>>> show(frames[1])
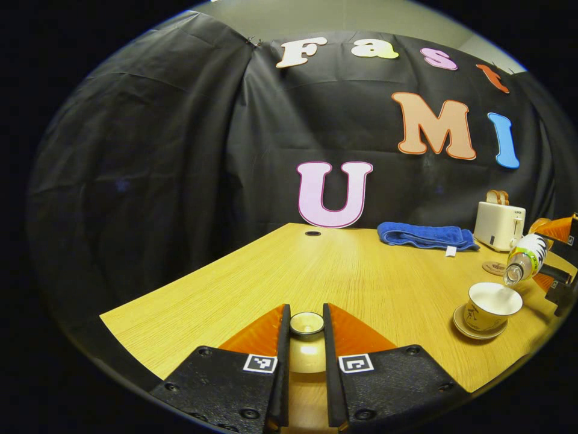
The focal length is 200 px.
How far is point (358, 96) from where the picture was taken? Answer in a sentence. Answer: In camera coordinates, point (358, 96) has a depth of 60.3 cm.
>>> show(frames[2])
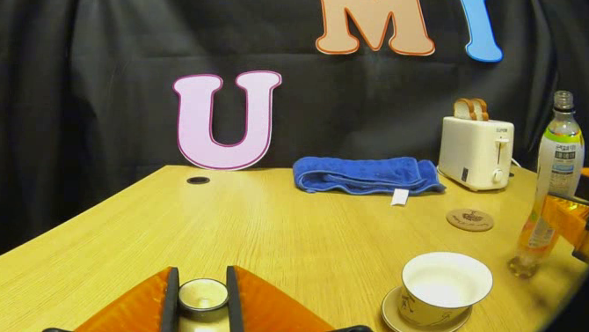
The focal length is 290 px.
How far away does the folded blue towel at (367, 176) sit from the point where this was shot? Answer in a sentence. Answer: The folded blue towel at (367, 176) is at a depth of 57.7 cm.
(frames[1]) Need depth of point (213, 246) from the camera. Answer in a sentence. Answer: The z-distance from the camera to point (213, 246) is 72.8 cm.
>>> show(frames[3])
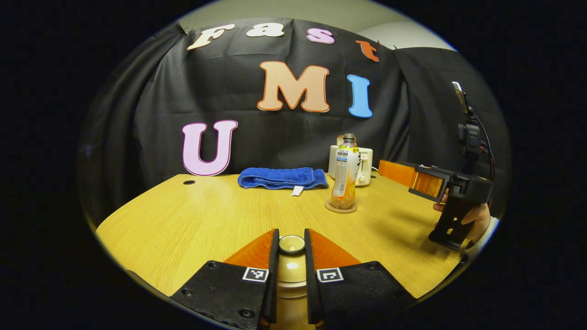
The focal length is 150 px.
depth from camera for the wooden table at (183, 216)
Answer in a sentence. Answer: The distance between the camera and the wooden table at (183, 216) comes out to 25.0 cm.
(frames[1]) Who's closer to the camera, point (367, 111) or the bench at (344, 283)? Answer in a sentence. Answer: In the depth comparison of point (367, 111) and the bench at (344, 283), the closer one is the bench at (344, 283).
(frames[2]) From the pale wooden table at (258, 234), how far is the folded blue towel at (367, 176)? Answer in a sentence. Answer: The straight-line distance between the pale wooden table at (258, 234) and the folded blue towel at (367, 176) is 29.7 cm.
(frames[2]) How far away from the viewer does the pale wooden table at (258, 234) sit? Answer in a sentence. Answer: Seen from the camera, the pale wooden table at (258, 234) lies at a depth of 37.0 cm.
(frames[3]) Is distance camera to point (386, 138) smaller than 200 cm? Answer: Yes.
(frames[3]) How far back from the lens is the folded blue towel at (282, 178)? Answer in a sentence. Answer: The depth of the folded blue towel at (282, 178) is 52.4 cm.
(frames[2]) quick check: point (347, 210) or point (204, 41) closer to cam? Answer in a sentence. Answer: For point (347, 210) versus point (204, 41), closer to the camera is point (347, 210).
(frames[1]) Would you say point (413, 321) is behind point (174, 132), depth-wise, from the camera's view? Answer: No.
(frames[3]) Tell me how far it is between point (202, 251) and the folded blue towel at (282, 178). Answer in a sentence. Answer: The real-world distance between point (202, 251) and the folded blue towel at (282, 178) is approximately 39.1 cm.
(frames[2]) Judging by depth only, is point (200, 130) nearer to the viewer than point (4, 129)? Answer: No.
